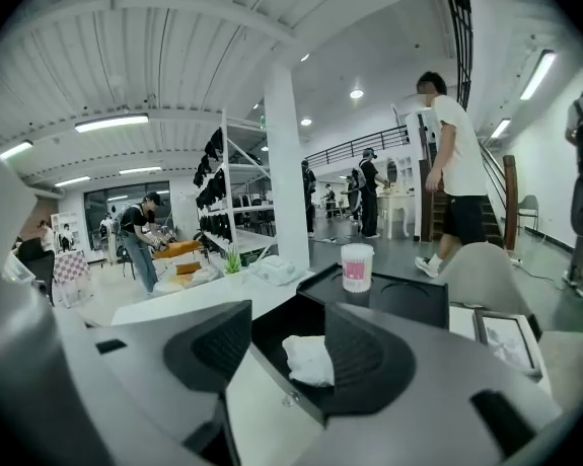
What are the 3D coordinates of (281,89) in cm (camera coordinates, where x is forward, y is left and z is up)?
(126.8, 10.1, 154.3)

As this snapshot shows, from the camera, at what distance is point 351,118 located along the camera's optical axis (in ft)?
18.209

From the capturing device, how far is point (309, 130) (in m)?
6.796

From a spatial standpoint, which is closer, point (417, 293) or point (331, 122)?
point (417, 293)

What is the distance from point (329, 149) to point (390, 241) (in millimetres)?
6035

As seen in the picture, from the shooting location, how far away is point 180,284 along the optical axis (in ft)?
5.087

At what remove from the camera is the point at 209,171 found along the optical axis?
185.9cm

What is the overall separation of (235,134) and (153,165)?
436.6 centimetres

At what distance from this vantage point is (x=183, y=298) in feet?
1.269

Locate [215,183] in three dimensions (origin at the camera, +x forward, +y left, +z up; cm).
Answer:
(127.5, 69.9, 45.0)

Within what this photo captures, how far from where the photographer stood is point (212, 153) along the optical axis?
1.410 m

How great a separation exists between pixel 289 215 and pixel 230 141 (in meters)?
0.912

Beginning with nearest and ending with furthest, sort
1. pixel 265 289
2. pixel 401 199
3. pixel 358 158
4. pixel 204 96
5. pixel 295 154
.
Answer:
pixel 265 289
pixel 295 154
pixel 204 96
pixel 401 199
pixel 358 158

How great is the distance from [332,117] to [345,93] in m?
1.477

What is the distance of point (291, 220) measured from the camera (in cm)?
152.0

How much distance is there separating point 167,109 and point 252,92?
5.064 ft

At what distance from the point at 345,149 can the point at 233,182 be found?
611.1cm

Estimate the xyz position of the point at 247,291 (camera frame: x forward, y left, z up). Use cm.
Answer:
(42.6, 12.7, -17.2)

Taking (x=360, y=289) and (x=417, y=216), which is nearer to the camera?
(x=360, y=289)

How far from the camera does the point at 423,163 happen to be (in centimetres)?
184.1

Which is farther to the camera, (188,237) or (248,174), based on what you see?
(188,237)

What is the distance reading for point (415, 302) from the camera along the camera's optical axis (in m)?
0.192

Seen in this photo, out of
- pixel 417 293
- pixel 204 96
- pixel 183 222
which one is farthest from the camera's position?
pixel 183 222
